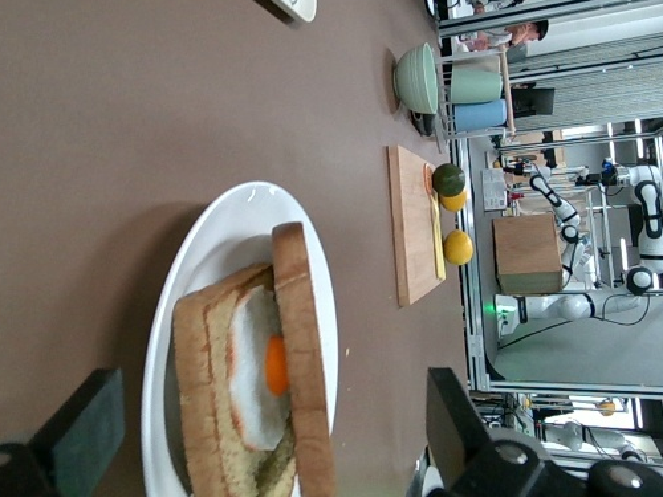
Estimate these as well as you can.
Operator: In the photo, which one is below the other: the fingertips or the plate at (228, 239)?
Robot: The fingertips appear below the plate at (228, 239) in the photo.
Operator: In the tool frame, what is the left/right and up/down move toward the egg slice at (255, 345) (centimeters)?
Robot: To center the egg slice at (255, 345) on the tool axis, the gripper moves 1.9 centimeters left and 3.7 centimeters down.
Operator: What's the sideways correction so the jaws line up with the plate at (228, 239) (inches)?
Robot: The left/right displacement of the plate at (228, 239) relative to the tool tip is 1.5 inches left.
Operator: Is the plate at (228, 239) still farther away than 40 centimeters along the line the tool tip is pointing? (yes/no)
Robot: No
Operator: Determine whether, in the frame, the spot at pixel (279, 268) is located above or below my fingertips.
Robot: In the frame, the spot at pixel (279, 268) is above the fingertips.
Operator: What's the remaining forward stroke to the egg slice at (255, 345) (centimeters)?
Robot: The along-axis distance from the fingertips to the egg slice at (255, 345) works out to 11.8 centimeters.
